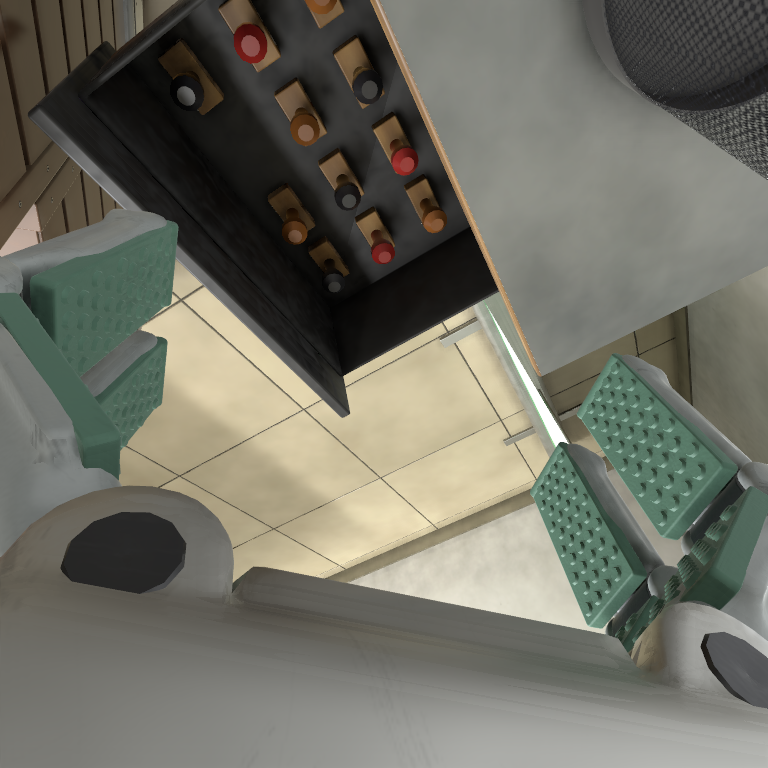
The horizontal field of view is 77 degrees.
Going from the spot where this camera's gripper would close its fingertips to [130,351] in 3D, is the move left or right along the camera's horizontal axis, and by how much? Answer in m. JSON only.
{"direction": "left", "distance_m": 0.058}

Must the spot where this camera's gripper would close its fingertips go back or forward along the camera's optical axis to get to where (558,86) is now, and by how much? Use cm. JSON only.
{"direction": "forward", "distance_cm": 20.4}

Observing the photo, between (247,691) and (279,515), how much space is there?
2.114 m

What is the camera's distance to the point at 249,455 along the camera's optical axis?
67.61 inches

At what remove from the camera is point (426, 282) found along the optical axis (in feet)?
2.163

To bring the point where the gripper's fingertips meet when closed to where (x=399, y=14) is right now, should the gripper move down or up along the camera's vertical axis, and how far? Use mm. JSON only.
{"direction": "up", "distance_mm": 220}

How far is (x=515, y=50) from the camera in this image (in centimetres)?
31.3

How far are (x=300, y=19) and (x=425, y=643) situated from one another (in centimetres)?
59.7

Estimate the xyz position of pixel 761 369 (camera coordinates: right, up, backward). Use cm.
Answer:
(99.5, 3.8, -126.9)

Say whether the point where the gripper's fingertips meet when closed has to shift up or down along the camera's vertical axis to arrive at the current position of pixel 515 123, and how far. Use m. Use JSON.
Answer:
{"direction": "up", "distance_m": 0.186}

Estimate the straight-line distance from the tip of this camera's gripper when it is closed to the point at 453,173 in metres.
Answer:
0.288

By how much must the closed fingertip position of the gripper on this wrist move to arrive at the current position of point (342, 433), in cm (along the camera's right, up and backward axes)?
(-14.8, -17.9, -160.0)

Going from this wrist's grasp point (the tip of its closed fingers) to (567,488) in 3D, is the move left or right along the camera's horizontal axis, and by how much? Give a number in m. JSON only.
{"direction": "right", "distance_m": 0.051}

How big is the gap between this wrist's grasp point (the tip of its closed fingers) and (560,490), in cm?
5.8

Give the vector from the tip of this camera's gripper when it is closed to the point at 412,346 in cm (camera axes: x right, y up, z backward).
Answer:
(8.9, 11.5, -136.9)

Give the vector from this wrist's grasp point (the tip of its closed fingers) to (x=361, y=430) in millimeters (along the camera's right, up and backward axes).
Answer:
(-80, -169, -1609)

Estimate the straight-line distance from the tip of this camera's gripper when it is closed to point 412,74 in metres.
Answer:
0.271

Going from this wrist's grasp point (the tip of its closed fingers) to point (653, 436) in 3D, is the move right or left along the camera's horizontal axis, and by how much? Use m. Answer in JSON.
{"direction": "right", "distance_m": 0.059}

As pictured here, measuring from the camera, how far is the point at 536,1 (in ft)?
0.973

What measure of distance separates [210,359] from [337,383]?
0.890m
